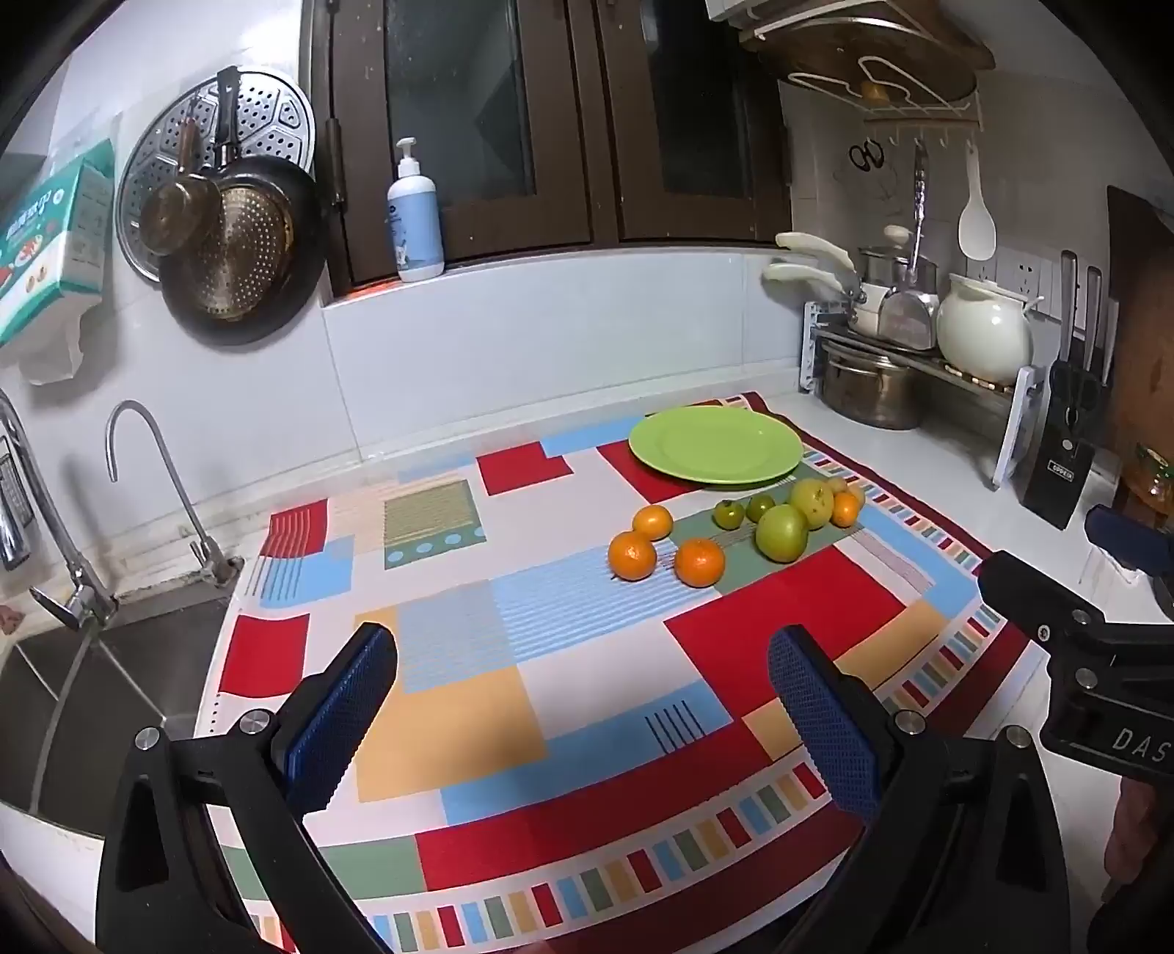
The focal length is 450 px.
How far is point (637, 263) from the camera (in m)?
0.547
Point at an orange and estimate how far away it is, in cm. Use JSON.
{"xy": [698, 564], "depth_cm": 34.6}
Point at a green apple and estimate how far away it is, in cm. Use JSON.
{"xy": [780, 534], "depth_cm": 34.9}
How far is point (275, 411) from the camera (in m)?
0.464
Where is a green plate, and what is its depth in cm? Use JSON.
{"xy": [706, 442], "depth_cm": 56.9}
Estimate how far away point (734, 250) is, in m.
0.614
